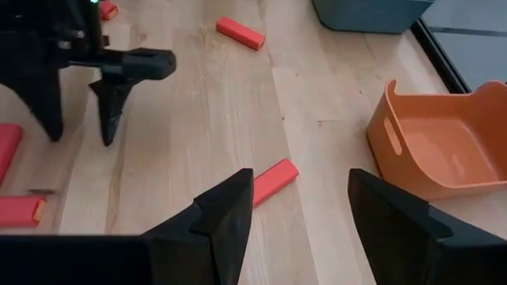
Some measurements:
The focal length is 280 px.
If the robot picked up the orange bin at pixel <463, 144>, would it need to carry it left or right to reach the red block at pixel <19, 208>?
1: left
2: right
1: left
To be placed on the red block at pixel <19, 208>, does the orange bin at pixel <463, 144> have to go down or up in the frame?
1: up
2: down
2: down
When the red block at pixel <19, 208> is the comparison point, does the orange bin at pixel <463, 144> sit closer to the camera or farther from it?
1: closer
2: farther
2: farther
